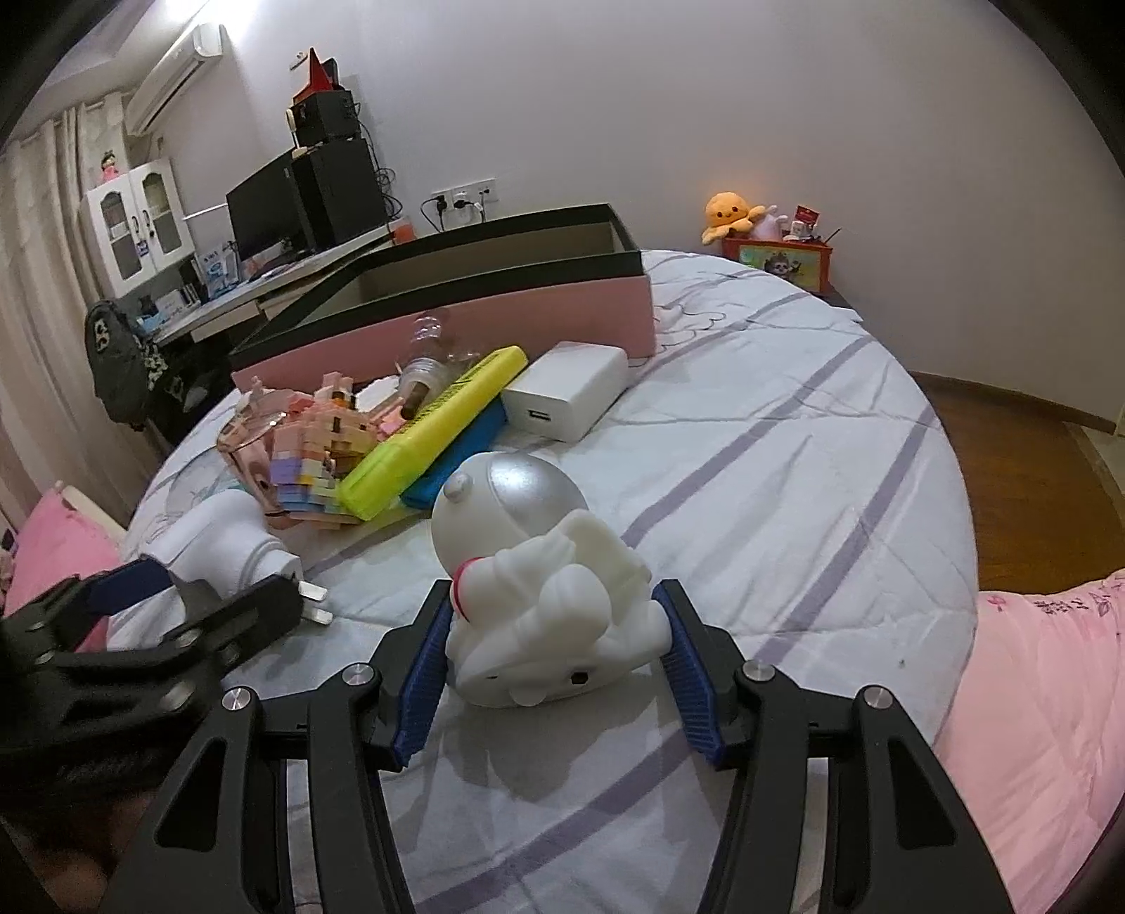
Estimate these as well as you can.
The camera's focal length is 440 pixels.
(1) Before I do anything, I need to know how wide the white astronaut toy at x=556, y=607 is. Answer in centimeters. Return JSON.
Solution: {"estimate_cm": 4}
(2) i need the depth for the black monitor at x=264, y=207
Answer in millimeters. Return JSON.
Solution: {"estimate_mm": 1199}
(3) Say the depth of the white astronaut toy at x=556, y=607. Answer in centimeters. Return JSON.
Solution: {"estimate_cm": 8}
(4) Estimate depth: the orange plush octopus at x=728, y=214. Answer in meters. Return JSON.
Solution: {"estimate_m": 0.98}
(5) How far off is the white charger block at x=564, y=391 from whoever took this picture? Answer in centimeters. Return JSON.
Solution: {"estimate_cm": 18}
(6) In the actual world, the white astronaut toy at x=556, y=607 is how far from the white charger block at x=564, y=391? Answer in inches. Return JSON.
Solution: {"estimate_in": 5}
